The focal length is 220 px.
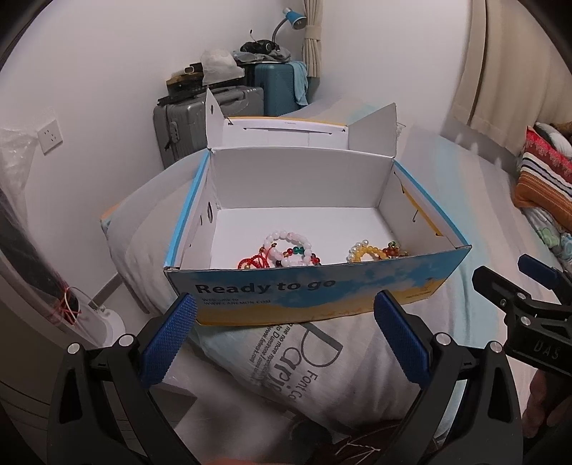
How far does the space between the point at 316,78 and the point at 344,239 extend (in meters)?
1.277

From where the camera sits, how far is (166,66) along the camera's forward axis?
0.603m

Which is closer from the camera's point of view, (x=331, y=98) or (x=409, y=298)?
(x=409, y=298)

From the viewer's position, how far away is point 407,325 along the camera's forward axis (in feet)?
0.243

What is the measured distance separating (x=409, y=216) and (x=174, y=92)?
92.2 centimetres

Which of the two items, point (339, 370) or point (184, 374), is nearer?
point (339, 370)

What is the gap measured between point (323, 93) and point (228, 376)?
159.1 centimetres

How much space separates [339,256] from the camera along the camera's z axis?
336 mm

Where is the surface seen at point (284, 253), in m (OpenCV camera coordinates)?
(0.000, 0.026, 0.325)

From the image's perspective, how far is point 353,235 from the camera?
0.372 meters

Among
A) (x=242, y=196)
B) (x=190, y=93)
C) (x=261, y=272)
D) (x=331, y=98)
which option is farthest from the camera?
(x=331, y=98)

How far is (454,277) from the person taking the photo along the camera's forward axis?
0.314m

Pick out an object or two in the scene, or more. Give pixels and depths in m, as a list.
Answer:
- grey hard-shell suitcase (178, 121): 0.627 m
- open blue-and-yellow cardboard box (315, 293): 0.206 m

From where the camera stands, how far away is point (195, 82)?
0.651 meters

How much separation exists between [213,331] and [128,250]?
0.240 metres

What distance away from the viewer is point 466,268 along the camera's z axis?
0.330 meters

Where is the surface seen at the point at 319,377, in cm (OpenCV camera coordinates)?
(4.3, 17.7, 23.0)

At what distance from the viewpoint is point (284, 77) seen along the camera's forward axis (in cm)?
89.7
